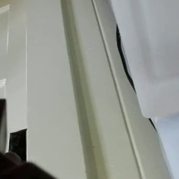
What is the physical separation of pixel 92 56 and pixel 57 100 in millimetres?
132

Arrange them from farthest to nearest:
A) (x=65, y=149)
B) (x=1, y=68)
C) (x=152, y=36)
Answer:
1. (x=1, y=68)
2. (x=65, y=149)
3. (x=152, y=36)

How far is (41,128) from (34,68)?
0.494 ft

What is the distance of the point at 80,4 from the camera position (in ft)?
2.663

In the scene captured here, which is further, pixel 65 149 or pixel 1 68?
pixel 1 68

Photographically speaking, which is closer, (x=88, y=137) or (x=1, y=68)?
(x=88, y=137)

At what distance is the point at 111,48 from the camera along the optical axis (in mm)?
668

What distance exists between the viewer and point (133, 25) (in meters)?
0.285

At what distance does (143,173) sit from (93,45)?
0.298 m

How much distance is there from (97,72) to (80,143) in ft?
0.546

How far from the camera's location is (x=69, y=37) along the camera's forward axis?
2.328ft

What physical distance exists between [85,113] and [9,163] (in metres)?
0.475

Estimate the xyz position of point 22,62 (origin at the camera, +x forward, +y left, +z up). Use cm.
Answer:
(92.0, 17.8, 7.2)

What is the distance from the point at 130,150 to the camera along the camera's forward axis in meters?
0.507

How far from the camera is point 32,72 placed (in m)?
0.658

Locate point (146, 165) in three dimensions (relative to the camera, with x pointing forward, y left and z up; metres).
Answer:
(0.485, -0.072, -0.100)

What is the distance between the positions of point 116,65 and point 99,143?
0.164 m

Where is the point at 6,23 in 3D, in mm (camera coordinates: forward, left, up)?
(1087, 262, 208)

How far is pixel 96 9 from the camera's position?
0.774 m

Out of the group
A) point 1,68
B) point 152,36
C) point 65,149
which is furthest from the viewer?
point 1,68

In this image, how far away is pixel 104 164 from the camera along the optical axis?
505 mm

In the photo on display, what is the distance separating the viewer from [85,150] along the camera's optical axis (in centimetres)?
51.1
